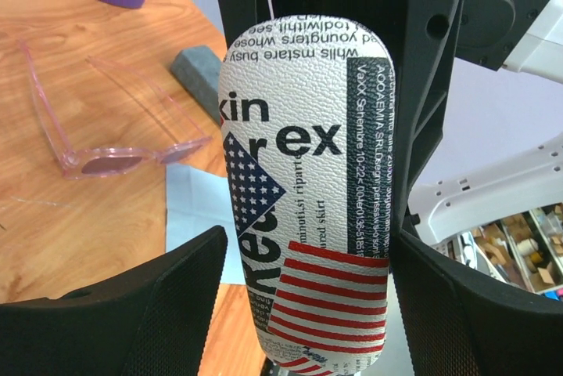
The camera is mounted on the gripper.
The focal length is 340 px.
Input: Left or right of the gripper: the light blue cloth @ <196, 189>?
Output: Left
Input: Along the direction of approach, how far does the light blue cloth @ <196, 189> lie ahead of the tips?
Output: Around 161 millimetres
